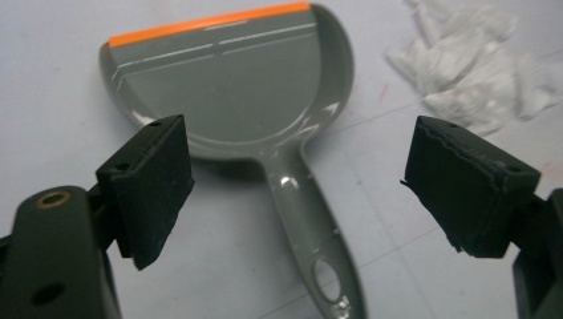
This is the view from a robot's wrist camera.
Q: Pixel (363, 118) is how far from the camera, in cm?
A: approx. 22.1 cm
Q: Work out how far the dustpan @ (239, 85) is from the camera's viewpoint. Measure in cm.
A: approx. 22.0 cm
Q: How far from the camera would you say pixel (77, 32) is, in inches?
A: approx. 8.7 in
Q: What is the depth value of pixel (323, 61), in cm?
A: approx. 23.8 cm
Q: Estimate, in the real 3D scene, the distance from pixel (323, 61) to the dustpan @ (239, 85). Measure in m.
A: approx. 0.073 m
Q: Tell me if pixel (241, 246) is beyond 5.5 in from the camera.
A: yep
